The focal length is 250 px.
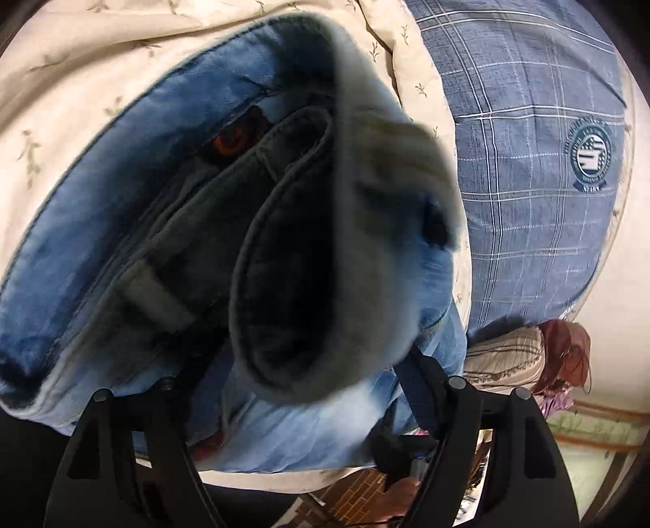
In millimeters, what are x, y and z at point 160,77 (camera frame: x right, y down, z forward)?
(-63, -77, 65)

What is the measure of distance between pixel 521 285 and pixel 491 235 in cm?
19.3

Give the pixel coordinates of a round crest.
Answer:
[590,154]

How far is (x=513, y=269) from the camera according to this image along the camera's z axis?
42.1 centimetres

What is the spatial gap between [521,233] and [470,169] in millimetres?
182

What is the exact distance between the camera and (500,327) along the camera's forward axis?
58.1cm

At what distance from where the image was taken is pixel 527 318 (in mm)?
518

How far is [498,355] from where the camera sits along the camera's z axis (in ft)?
1.688

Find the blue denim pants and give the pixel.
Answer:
[133,211]

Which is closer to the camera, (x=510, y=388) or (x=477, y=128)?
(x=477, y=128)

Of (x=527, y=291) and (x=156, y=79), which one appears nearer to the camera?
(x=156, y=79)

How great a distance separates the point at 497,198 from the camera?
32.5 cm

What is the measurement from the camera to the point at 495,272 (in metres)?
0.445

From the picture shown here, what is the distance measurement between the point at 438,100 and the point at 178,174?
11.77 inches

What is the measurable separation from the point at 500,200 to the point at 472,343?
0.538 m

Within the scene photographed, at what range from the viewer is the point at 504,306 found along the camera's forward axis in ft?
1.667

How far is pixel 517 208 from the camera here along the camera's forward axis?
0.320 m

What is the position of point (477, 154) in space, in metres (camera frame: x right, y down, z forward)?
(0.238, -0.165, 0.283)

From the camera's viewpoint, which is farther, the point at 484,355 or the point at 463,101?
the point at 484,355
